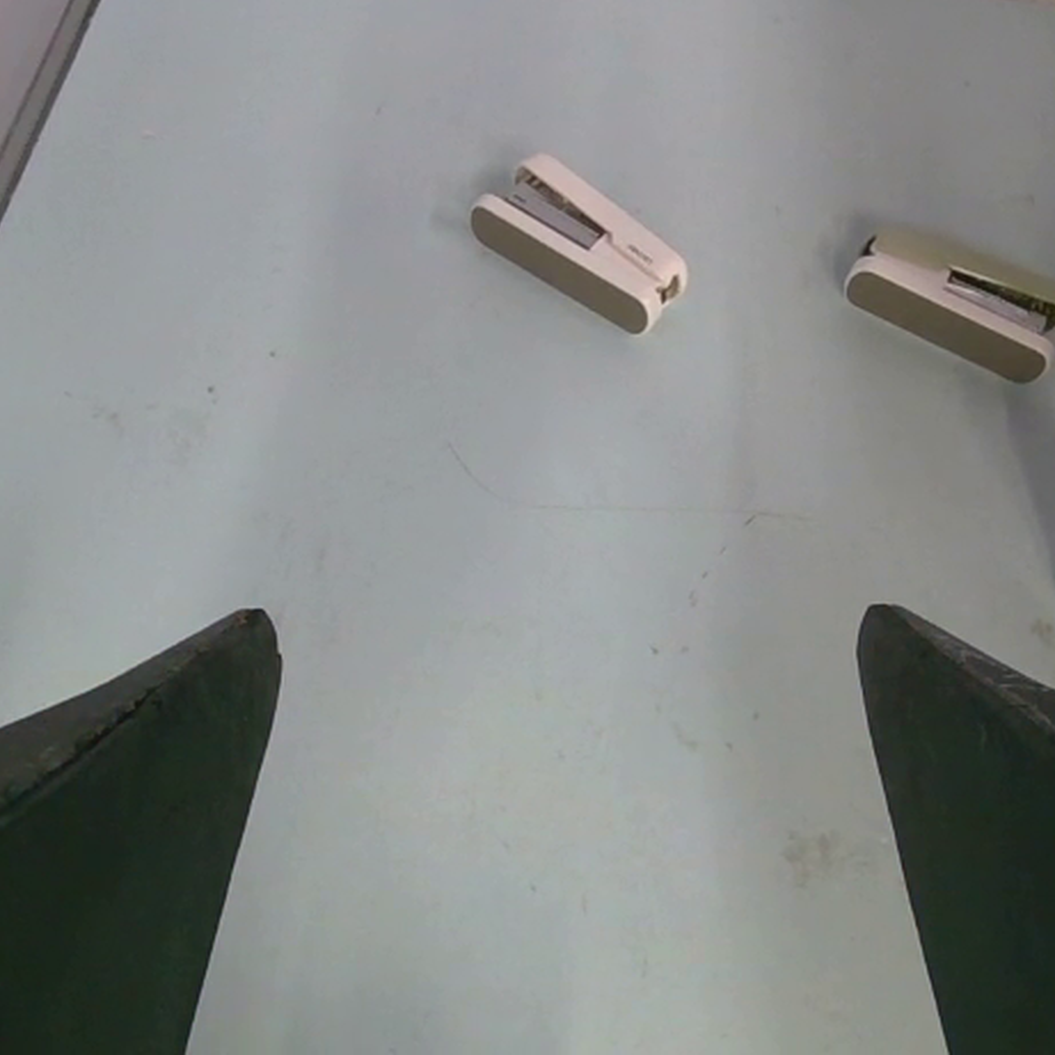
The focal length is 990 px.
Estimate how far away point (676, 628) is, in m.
0.413
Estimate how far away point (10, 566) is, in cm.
39.7
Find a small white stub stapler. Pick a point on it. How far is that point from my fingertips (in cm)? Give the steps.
Where the fingertips would meet: at (567, 625), depth: about 14.9 cm
Small white stub stapler: at (552, 225), depth: about 47.2 cm
Ahead = object depth - fingertip depth = 47.2 - 14.9 = 32.3 cm
Right of the fingertips: about -1.2 cm
Down from the fingertips: about -15.3 cm
Distance = sqrt(ahead^2 + right^2 + down^2) = sqrt(32.3^2 + (-1.2)^2 + (-15.3)^2) = 35.8 cm
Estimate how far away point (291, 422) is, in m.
0.438
